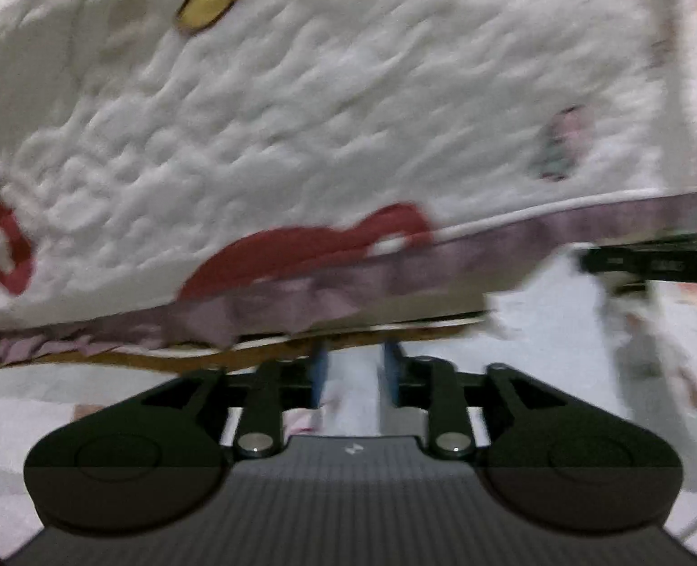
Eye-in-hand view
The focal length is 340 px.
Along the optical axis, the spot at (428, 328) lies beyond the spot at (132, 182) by 0.146 m.
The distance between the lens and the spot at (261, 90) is 0.156 m.
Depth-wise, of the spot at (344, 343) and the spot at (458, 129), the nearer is the spot at (458, 129).
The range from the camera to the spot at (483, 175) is 0.227 m.
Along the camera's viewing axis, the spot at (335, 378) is 0.252 m out.
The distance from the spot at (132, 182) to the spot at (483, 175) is 0.238 m.
